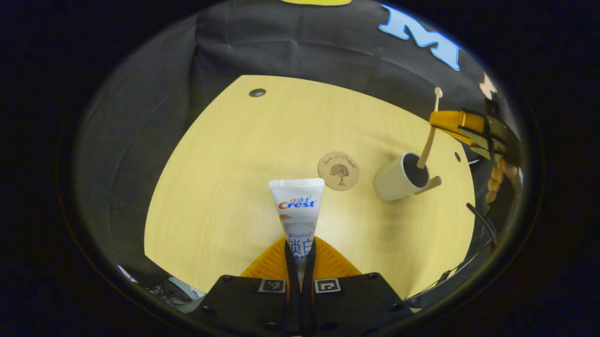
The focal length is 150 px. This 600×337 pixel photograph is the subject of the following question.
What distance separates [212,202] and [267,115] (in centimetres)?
30.1

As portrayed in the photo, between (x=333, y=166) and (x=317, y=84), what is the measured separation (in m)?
0.407

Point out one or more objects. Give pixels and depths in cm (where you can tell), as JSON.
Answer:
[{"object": "wooden desktop", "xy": [225, 186], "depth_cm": 30.2}, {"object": "white toothpaste tube", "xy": [297, 206]}, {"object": "pale toothbrush", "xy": [429, 141]}, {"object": "round brown coaster", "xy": [338, 171]}, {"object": "white cup", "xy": [398, 180]}]

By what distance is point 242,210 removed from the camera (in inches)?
11.18

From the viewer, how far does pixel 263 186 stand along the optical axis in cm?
31.1

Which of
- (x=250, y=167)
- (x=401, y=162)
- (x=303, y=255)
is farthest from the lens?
(x=250, y=167)

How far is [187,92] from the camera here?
22.16 inches

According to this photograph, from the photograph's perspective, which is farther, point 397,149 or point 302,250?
point 397,149

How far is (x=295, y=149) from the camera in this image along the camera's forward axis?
358 mm

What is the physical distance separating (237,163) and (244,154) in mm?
31

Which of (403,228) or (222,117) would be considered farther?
(222,117)

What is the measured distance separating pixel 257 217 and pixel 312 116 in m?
0.338

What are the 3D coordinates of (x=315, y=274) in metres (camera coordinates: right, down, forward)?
(0.009, 0.074, 0.073)

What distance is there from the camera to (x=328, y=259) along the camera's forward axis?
0.090 m

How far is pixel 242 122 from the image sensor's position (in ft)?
1.253

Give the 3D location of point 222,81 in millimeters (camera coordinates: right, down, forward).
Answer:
(-409, -532, 575)

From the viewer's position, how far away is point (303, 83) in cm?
49.2

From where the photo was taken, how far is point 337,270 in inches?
2.95
